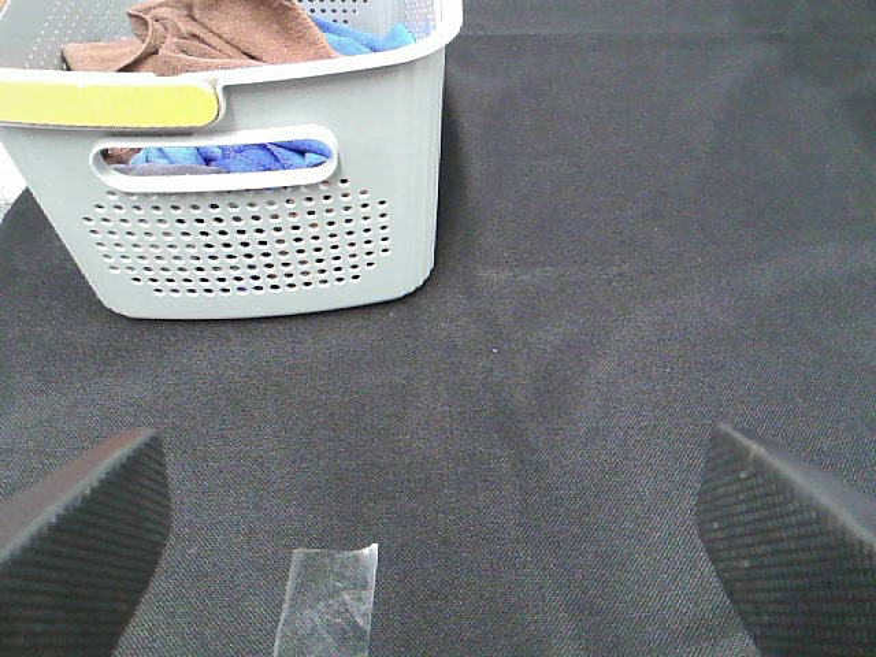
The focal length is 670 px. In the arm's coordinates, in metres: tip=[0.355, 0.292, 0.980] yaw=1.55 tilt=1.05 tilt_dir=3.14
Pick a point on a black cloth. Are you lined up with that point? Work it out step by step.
Black cloth: pixel (616, 274)
Going straight down, the gripper lands: below the picture
Offset right in the picture ≈ 0.128 m
Offset up in the picture ≈ 0.262 m
Picture right, in the arm's axes = (cos(yaw), sin(yaw)) = (cos(1.55), sin(1.55)) = (0.021, 1.000)
Picture up, in the arm's axes = (-sin(yaw), cos(yaw)) = (-1.000, 0.021)
Move = offset right × picture right + offset up × picture up = 0.128 × (0.021, 1.000) + 0.262 × (-1.000, 0.021) = (-0.259, 0.134) m
Target = tip + move = (0.355, 0.292) + (-0.259, 0.134) = (0.096, 0.426) m
Distance to move = √((-0.259)² + 0.134²) = 0.292 m
Lined up (within 0.02 m)? 0.292 ≥ 0.02, so no
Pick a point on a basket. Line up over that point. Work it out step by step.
Basket: pixel (274, 233)
Going straight down, the gripper lands: below the picture
Offset right in the picture ≈ -0.094 m
Offset up in the picture ≈ 0.227 m
Picture right, in the arm's axes = (cos(yaw), sin(yaw)) = (cos(1.55), sin(1.55)) = (0.021, 1.000)
Picture up, in the arm's axes = (-sin(yaw), cos(yaw)) = (-1.000, 0.021)
Move = offset right × picture right + offset up × picture up = -0.094 × (0.021, 1.000) + 0.227 × (-1.000, 0.021) = (-0.229, -0.089) m
Target = tip + move = (0.355, 0.292) + (-0.229, -0.089) = (0.126, 0.203) m
Distance to move = √((-0.229)² + (-0.089)²) = 0.246 m
Lined up before moving (within 0.02 m)? 0.246 ≥ 0.02, so no
